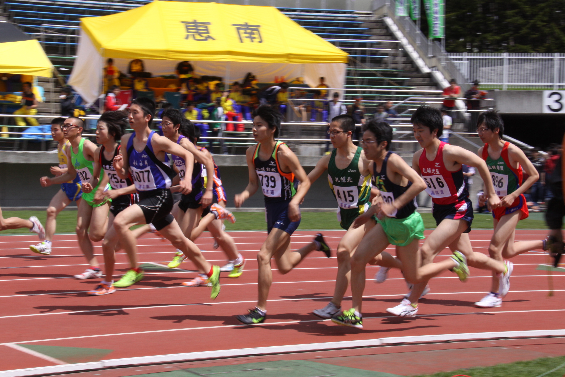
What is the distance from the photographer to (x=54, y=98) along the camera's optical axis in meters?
40.9

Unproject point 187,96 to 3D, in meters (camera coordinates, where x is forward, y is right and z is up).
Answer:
(38.47, -2.88, 2.79)

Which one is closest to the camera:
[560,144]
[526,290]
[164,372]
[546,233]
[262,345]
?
[164,372]

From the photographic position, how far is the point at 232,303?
1369cm

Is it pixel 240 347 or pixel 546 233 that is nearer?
pixel 240 347

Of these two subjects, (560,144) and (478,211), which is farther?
(560,144)

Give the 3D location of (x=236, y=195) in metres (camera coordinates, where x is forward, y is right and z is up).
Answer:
(12.06, -0.43, -0.07)

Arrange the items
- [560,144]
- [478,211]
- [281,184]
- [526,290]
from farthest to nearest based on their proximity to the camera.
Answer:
[560,144] > [478,211] > [526,290] > [281,184]

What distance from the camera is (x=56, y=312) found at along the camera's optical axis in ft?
41.5

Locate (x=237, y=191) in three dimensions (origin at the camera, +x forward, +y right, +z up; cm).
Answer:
(3697, -132, -8)

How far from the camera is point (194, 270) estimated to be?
17.9 metres

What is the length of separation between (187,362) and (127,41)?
2820 centimetres

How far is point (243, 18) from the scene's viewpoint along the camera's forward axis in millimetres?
41281

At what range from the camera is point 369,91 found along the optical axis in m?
45.8

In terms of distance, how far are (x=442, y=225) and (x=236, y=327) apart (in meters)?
2.34

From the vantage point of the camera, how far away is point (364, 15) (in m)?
61.8

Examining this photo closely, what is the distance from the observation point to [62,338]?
35.2ft

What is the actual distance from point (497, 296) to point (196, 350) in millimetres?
4747

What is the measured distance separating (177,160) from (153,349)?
6507 millimetres

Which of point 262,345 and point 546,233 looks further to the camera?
point 546,233

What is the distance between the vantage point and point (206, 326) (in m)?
11.6

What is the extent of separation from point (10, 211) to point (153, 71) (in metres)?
10.9

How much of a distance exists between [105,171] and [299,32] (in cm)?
2664
